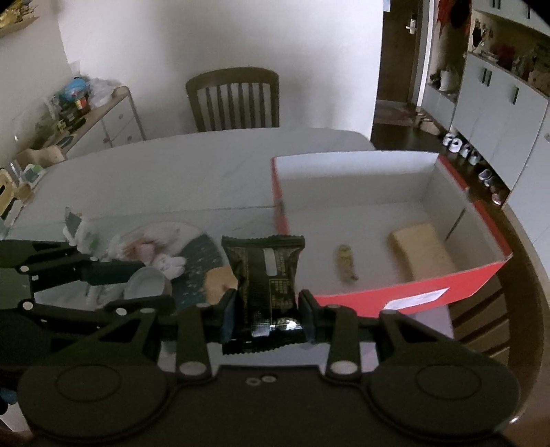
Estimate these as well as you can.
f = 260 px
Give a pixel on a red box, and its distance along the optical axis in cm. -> (481, 275), 22.1 cm
